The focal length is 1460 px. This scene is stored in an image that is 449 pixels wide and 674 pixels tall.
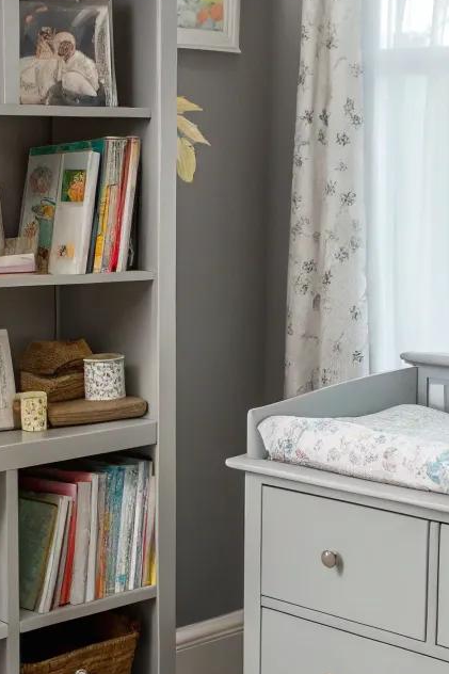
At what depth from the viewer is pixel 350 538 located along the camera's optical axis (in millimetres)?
2366

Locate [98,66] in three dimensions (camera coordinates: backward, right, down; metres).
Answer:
(-2.78, -0.24, -0.51)

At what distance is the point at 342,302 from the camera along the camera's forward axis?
3.26 m

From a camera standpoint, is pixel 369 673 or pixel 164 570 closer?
pixel 369 673

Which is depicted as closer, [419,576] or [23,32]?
[419,576]

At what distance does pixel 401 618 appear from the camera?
7.53 ft

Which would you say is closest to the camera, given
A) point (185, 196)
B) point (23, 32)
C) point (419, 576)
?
point (419, 576)

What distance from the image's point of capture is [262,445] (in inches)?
101

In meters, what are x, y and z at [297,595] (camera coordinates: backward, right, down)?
(-2.46, 0.12, 0.44)

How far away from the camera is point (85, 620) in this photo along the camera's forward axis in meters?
3.00

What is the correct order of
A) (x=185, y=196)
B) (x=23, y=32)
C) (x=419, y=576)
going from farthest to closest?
(x=185, y=196) > (x=23, y=32) > (x=419, y=576)

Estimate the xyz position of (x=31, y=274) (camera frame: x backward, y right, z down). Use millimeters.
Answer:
(-2708, -358, -116)

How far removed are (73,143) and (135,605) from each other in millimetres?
946

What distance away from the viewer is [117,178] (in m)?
2.80

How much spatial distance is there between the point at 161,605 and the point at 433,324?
0.84 metres

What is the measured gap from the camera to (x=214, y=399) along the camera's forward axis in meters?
3.51

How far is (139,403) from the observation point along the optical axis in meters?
2.86

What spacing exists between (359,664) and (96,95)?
1171 mm

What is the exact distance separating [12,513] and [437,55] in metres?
1.31

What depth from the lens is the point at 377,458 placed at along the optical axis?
7.65 feet

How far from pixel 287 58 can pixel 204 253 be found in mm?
525

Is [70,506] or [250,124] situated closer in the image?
[70,506]

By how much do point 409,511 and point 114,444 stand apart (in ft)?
2.39
